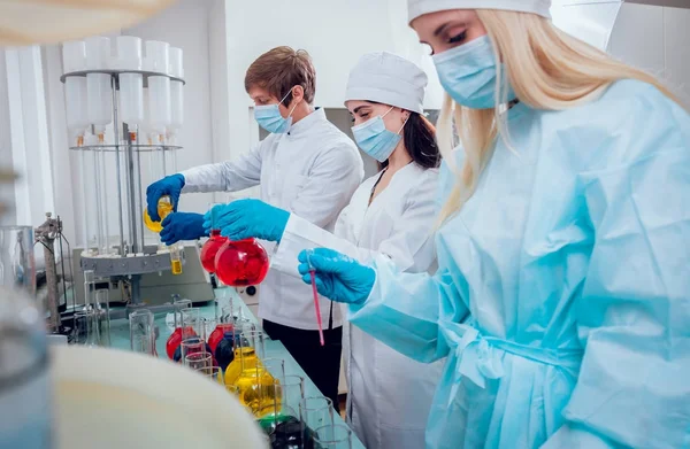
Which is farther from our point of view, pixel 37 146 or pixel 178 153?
pixel 178 153

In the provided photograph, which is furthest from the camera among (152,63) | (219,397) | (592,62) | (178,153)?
(178,153)

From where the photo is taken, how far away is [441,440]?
3.47 ft

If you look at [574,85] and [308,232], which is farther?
[308,232]

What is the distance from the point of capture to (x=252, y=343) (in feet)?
4.10

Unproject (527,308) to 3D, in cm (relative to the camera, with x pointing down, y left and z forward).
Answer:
(14, -30, 85)

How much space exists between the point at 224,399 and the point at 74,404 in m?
0.07

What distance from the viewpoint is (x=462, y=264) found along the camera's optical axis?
3.11 ft

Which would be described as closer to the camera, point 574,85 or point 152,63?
point 574,85

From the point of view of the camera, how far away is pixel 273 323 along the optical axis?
2.08 meters

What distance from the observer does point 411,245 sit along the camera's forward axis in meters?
1.42

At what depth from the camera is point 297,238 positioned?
147 centimetres

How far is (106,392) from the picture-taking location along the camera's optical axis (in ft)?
0.84

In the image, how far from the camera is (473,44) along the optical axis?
35.1 inches

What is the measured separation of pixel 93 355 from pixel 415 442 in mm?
1341

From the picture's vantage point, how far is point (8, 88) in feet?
3.51

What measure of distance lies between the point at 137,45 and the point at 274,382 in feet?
4.14

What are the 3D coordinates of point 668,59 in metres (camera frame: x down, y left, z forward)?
(-0.74, -1.45, 2.36)

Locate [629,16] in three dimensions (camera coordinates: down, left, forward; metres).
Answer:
(-0.92, -1.26, 2.33)

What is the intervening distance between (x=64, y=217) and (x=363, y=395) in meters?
2.33

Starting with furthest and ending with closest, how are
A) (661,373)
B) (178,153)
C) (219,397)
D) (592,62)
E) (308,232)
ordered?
(178,153)
(308,232)
(592,62)
(661,373)
(219,397)

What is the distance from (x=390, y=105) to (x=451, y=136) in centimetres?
51

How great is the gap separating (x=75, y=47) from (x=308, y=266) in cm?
115
